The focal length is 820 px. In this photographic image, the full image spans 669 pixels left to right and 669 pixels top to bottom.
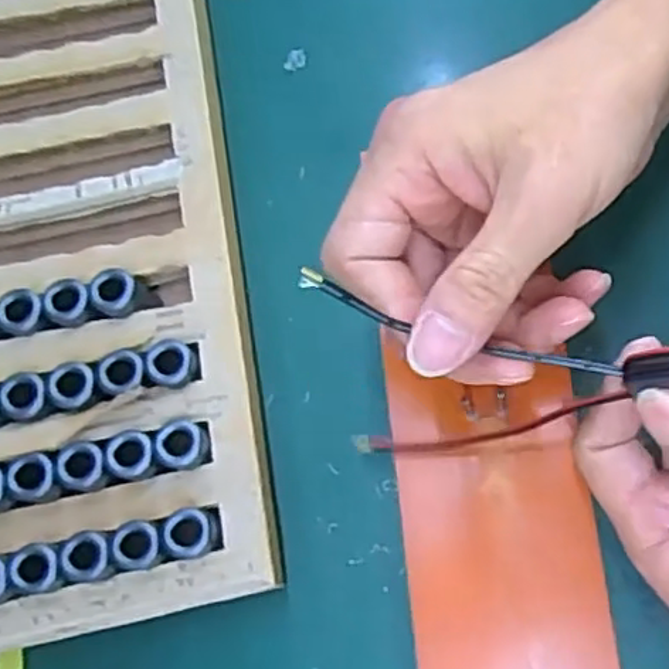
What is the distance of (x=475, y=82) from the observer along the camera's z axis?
25.3cm

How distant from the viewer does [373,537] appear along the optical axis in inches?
12.63

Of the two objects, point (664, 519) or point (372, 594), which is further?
point (372, 594)

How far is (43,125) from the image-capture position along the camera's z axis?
0.371 metres

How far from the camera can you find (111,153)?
1.237ft

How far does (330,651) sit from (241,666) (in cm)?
3.4

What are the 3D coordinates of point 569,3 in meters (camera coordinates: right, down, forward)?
(0.115, -0.160, 0.387)

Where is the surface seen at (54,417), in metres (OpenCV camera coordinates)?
(-0.096, 0.031, 0.329)

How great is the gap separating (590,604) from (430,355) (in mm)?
122

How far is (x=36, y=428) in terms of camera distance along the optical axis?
1.081 ft

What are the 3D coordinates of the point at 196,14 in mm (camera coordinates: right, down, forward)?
(-53, -135, 375)

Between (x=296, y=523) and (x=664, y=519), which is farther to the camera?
(x=296, y=523)

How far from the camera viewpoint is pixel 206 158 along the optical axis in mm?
350

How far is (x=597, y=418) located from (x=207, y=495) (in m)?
0.144

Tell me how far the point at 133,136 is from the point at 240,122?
0.139 feet

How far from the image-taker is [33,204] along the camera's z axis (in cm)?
36.7

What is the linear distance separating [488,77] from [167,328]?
0.156 m

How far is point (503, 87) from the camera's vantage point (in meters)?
0.250

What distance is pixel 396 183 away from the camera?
9.95 inches

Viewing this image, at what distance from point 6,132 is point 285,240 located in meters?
0.117
